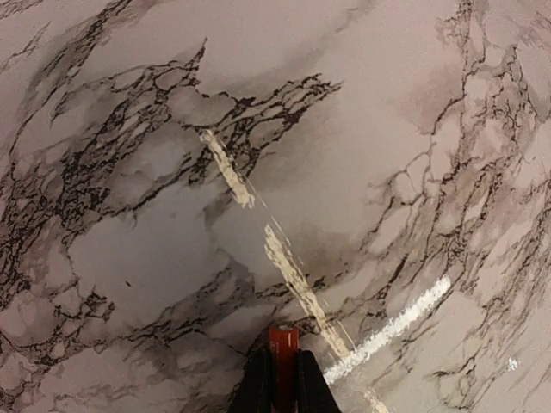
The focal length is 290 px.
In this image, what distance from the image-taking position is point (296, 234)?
10.2 centimetres

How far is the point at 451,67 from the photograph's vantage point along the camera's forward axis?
11.8 centimetres

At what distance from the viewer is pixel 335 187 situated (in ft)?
0.34

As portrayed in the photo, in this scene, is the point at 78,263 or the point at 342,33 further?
the point at 342,33

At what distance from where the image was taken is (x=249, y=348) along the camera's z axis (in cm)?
9.7

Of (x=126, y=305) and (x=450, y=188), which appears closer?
(x=126, y=305)

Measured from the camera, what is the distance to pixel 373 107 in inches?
4.31

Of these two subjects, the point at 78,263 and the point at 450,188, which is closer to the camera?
the point at 78,263

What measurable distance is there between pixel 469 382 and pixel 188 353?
0.444 feet

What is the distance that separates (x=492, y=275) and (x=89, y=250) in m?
0.18

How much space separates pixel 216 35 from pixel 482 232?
147mm

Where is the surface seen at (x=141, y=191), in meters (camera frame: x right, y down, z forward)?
(-0.050, -0.008, 0.096)

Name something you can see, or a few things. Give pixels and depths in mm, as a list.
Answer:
- red battery (283,343): 89 mm

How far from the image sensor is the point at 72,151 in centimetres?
9.2

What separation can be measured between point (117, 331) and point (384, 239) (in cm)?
10.7

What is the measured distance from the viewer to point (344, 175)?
0.347 ft

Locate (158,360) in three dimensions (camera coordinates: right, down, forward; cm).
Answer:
(-4.5, 5.5, 9.2)

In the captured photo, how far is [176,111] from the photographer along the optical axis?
0.10 meters
